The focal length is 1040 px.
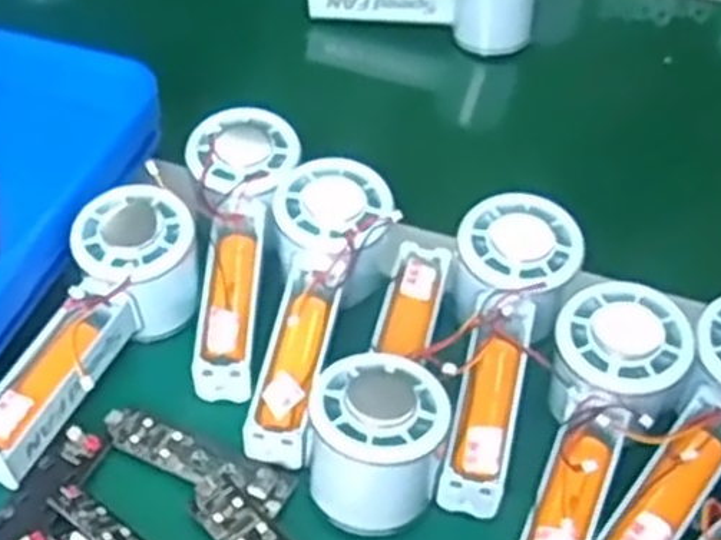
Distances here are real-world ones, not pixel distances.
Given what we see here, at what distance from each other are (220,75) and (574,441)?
0.631 meters

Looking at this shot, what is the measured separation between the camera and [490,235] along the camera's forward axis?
0.504 m

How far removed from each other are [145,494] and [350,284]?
149mm

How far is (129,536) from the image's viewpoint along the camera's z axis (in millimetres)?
434

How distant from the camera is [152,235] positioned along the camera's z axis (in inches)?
19.41

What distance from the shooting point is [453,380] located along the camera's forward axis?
18.11 inches

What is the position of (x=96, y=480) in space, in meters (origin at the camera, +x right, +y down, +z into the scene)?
(-0.120, 0.095, 0.459)

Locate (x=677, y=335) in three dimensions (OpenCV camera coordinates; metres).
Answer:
(0.136, 0.029, 0.464)

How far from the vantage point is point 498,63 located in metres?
0.731

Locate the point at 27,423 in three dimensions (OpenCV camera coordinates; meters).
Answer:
(-0.148, 0.068, 0.449)

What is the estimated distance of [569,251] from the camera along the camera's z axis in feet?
1.639

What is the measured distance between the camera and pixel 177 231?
49.2cm

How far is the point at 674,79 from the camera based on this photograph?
2.828ft

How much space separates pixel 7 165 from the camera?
54.3 cm
